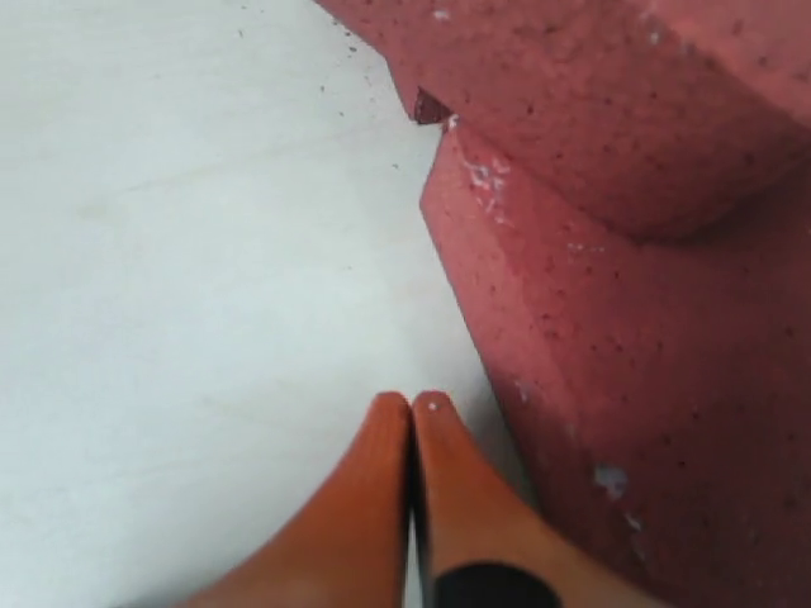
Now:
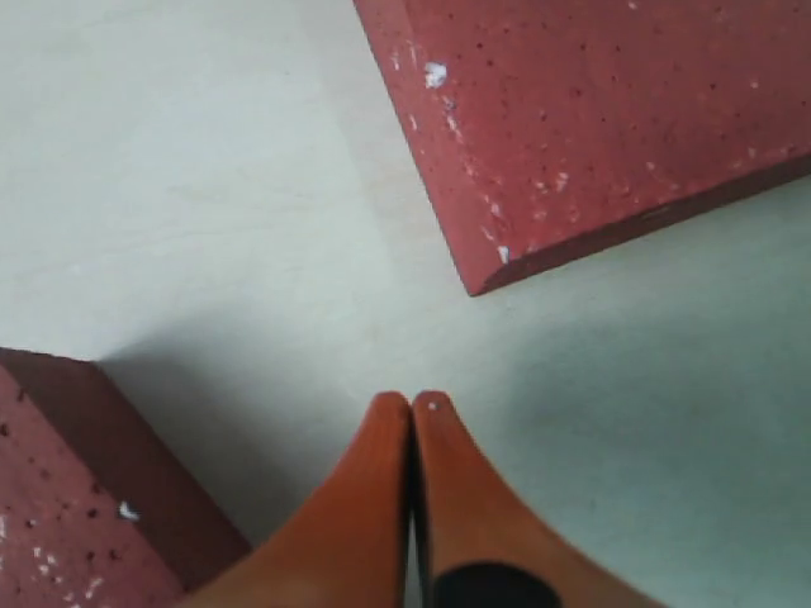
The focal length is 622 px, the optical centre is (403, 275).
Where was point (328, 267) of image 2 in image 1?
hidden
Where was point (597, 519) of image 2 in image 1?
out of view
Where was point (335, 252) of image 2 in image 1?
hidden
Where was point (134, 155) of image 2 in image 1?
[160, 353]
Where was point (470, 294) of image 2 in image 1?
hidden
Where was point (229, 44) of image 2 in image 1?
[287, 226]
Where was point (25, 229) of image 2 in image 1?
[16, 440]
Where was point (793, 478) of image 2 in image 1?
out of view
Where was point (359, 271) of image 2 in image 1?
hidden
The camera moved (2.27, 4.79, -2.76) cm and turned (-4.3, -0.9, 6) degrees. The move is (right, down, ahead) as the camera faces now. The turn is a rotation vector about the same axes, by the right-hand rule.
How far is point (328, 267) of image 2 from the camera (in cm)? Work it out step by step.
Match in image 1: hidden, so can't triangulate
Depth ≈ 17.7 cm
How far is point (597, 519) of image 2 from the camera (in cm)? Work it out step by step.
Match in image 1: out of view, so can't triangulate
Depth ≈ 16.7 cm
